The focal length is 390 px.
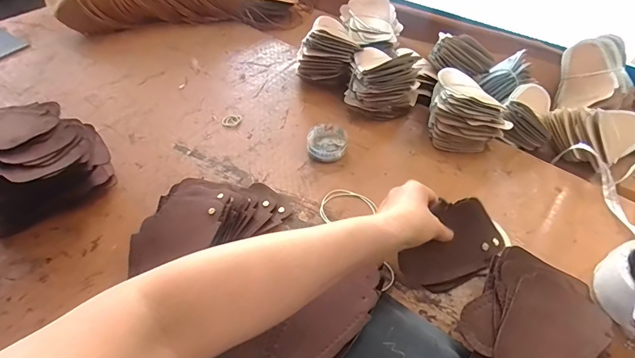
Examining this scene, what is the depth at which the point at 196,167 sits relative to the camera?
60.2 cm

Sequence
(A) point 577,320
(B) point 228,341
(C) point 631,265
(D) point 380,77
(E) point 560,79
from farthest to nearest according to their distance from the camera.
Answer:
(E) point 560,79 → (D) point 380,77 → (C) point 631,265 → (A) point 577,320 → (B) point 228,341

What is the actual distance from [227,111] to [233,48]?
20.6cm

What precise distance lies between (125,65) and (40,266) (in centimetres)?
44.8

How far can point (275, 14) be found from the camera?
949mm

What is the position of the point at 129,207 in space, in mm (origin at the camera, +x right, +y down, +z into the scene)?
(-258, 39, 547)

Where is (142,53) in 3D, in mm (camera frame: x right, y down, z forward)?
(-367, -266, 827)

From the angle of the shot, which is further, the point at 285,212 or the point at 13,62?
the point at 13,62

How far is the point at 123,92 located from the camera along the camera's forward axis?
726 millimetres

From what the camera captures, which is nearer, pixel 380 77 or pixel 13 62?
pixel 380 77

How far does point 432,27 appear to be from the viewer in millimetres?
844

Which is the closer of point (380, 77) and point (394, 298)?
point (394, 298)

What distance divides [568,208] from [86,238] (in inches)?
26.39

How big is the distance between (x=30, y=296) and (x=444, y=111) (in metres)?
0.597

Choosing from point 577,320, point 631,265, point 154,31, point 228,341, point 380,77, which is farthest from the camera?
point 154,31

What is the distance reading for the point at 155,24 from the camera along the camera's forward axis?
89.8cm

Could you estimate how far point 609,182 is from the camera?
0.576 meters

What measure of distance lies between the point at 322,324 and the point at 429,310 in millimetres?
136

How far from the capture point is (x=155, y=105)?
71.0 centimetres

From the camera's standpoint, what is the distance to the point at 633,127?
0.647 m

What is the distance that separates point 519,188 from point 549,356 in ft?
0.918

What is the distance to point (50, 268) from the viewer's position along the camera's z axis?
0.490 meters

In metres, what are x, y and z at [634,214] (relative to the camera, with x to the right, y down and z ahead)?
(0.461, 0.051, 0.537)
